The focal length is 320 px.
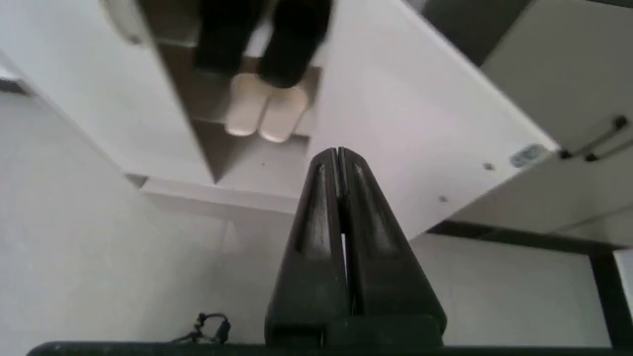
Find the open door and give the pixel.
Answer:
[415,119]

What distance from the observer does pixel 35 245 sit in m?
0.99

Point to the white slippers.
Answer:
(261, 111)

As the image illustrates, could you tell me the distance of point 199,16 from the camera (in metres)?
0.57

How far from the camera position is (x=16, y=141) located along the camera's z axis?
43.03 inches

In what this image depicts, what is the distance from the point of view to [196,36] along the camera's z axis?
1.841ft

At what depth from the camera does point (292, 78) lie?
1.754ft
